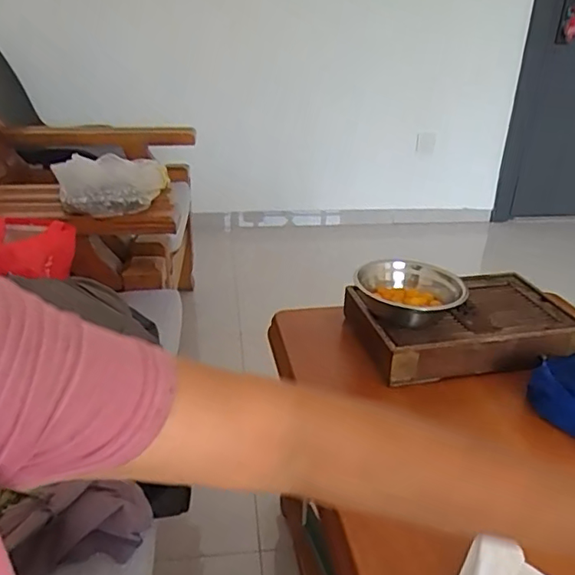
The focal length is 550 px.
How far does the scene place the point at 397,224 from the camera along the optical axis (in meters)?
2.823

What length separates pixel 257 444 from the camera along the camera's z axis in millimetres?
296

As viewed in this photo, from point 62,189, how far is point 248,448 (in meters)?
0.913

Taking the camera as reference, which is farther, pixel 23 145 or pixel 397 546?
pixel 23 145

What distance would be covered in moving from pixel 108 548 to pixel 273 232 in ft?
7.039

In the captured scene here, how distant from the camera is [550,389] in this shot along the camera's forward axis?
28.76 inches

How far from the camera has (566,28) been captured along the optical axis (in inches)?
88.40

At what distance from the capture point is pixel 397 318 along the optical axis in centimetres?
83.5

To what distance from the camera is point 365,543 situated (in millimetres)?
564

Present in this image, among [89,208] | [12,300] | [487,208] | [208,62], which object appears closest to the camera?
[12,300]

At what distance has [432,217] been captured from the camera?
9.071 feet

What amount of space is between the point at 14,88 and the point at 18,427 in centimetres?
226.5

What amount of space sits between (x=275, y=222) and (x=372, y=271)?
179.8 centimetres

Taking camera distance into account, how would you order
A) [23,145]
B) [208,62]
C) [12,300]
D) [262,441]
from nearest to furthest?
[12,300] < [262,441] < [23,145] < [208,62]

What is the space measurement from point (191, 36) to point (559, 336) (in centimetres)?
138.7

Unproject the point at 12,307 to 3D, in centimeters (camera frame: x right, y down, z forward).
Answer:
(-11.9, 0.9, 23.8)

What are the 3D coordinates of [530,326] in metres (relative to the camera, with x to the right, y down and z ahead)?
(0.364, 0.059, 0.826)

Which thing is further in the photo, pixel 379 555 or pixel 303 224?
pixel 303 224

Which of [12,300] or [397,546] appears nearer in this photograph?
[12,300]

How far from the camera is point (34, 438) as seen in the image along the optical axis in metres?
0.236

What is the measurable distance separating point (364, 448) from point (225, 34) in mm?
1619

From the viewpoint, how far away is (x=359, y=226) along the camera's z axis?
9.065 feet

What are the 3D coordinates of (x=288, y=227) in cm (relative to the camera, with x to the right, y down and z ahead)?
(0.6, -29.6, 271.0)
